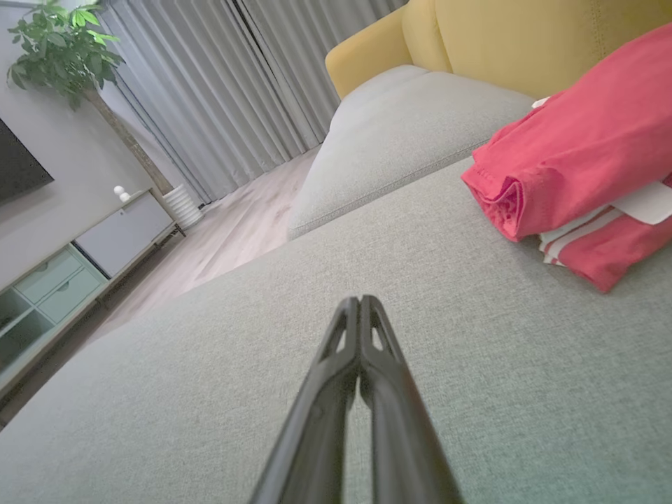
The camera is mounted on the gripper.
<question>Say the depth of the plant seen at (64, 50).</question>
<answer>2.69m</answer>
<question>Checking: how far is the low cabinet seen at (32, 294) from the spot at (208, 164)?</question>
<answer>2.43m</answer>
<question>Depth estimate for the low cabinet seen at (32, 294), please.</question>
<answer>1.86m</answer>
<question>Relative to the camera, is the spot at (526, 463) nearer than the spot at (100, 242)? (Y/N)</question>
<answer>Y</answer>
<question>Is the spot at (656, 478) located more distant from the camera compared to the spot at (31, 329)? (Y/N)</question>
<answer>N</answer>
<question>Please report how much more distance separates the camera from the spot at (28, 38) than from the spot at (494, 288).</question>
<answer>2.45m</answer>
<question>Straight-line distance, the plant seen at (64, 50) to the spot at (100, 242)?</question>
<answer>1.56m</answer>
